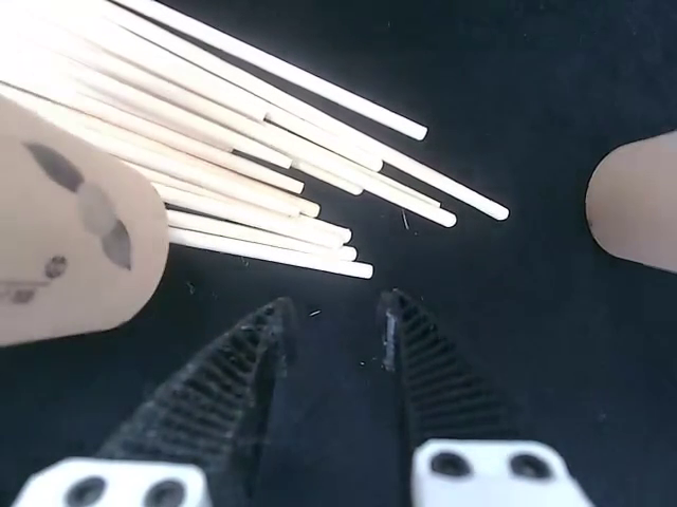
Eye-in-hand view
If you measured from the camera, would pixel (551, 175) or pixel (171, 451) be closer?
(A) pixel (171, 451)
(B) pixel (551, 175)

A

Pixel (332, 94) and pixel (575, 376): which one is nearer to the camera?
(A) pixel (575, 376)
(B) pixel (332, 94)

B

How far away does pixel (310, 454) sit from the point where this was shot?
(A) 16.1 inches
(B) 7.7 inches
(C) 3.6 inches

B

From this vantage point, how far off is pixel (358, 173)?
(A) 7.1 inches
(B) 2.1 inches
(C) 3.8 inches

A

What distance is pixel (660, 467) from the camera at?
(A) 9.0 inches
(B) 19.4 inches

A

Distance, pixel (551, 175) to pixel (171, 451)?
(A) 3.9 inches
(B) 7.2 inches
(C) 2.1 inches

B

